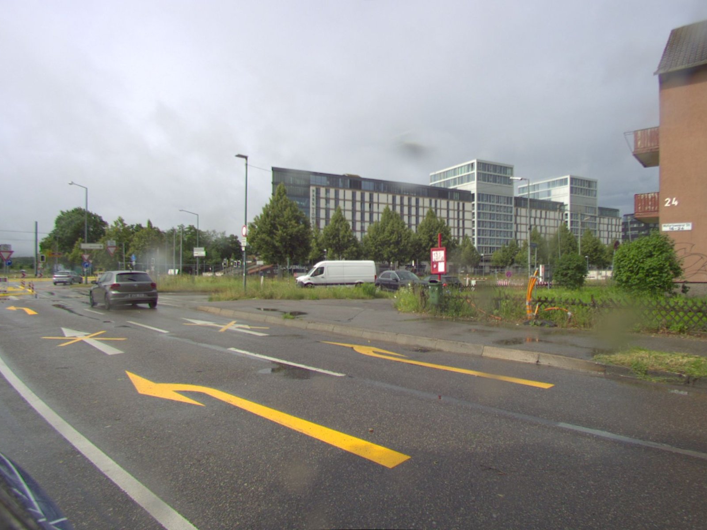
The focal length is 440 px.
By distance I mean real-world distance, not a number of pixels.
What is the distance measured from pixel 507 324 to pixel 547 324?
1094 mm

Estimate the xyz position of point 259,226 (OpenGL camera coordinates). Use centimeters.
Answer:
(-1415, 567, -6720)

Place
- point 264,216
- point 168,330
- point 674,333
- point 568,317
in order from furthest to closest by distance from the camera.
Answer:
point 264,216
point 168,330
point 568,317
point 674,333

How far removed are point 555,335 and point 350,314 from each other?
6255 mm

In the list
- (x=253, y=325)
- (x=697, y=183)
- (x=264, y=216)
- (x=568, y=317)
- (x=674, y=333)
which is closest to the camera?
(x=674, y=333)

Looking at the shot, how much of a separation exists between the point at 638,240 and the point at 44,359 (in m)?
17.9

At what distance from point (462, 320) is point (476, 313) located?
413 mm

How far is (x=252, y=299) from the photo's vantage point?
21901mm

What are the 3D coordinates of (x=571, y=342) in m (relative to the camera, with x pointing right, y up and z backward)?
(5.13, -1.78, -10.21)

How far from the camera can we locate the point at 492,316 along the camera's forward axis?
11.7 metres

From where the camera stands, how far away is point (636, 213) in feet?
63.3

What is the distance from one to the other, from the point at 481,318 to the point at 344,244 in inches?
2409

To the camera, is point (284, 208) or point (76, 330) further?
point (284, 208)

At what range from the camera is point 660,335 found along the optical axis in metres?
8.83

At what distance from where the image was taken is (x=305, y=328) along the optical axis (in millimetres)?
11284

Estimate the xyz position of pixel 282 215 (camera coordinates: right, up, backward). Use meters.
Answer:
(-11.02, 7.43, -68.63)

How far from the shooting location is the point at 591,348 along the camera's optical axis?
1000cm

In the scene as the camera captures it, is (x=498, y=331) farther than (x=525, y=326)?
Yes

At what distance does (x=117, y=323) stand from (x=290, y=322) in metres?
5.17

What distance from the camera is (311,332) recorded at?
35.7ft

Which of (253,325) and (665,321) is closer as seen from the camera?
(665,321)

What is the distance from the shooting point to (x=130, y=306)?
1592 cm

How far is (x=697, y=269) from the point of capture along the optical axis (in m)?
16.8
